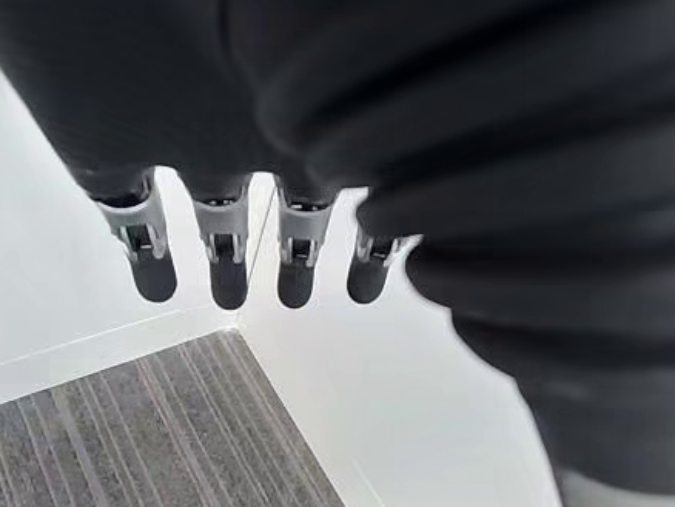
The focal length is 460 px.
- larger camera distance the surface at x=19, y=179 or the surface at x=646, y=315: the surface at x=19, y=179
- the surface at x=0, y=16 range from camera: 2.4 inches
- viewer distance to the surface at x=322, y=386: 23.5 inches
- nearest pick (the surface at x=2, y=373, the surface at x=25, y=211): the surface at x=25, y=211
- the surface at x=483, y=271 depth from viewpoint: 2.8 inches
